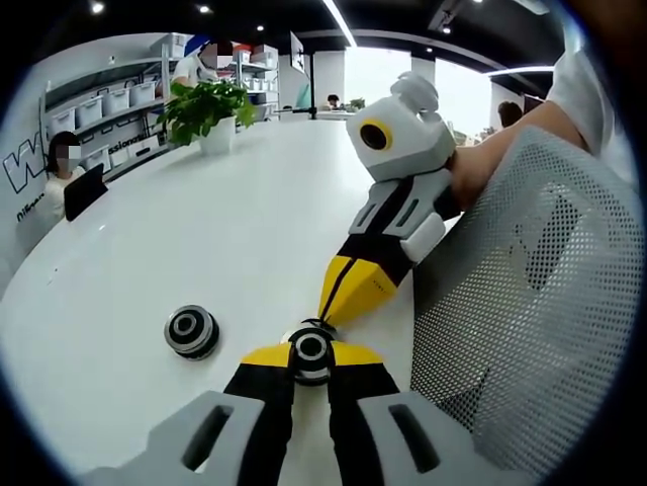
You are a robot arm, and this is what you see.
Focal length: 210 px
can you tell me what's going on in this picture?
a gripper with yellow tips holds a round black and silver part over a white table while a second hand-held gripper reaches in to it, with a mesh basket, a potted plant and a few people around.
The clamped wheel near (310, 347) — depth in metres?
0.123 m.
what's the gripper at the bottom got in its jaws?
a round black and silver part
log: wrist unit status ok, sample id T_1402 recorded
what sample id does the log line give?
the sample id is T_1402.
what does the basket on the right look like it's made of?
perforated metal mesh
